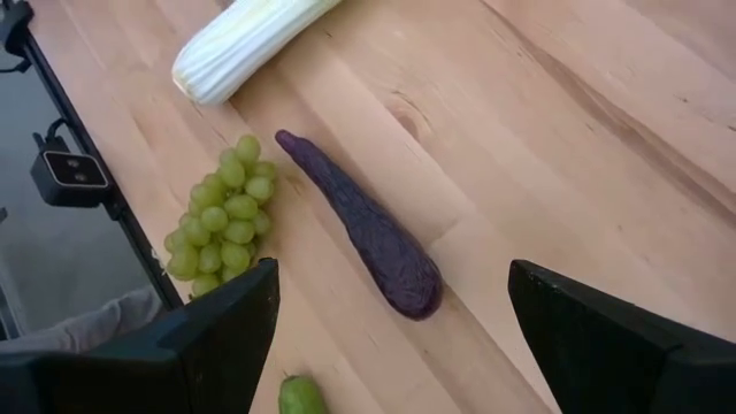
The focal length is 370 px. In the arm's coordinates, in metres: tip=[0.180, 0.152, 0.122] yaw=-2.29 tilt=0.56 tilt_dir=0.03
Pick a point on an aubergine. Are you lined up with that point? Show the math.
Aubergine: at (365, 225)
Where the gripper would land: (469, 247)
Offset right in the picture ≈ -0.059 m
Offset up in the picture ≈ 0.014 m
Picture right, in the arm's axes = (cos(yaw), sin(yaw)) = (cos(-2.29), sin(-2.29)) = (-0.659, -0.752)
Picture up, in the arm's axes = (-sin(yaw), cos(yaw)) = (0.752, -0.659)
Move = offset right × picture right + offset up × picture up = -0.059 × (-0.659, -0.752) + 0.014 × (0.752, -0.659) = (0.049, 0.035) m
Target = tip + move = (0.180, 0.152) + (0.049, 0.035) = (0.229, 0.187) m
Length of the move = √(0.049² + 0.035²) = 0.060 m
Lined up (within 0.02 m)? 0.060 ≥ 0.02, so no
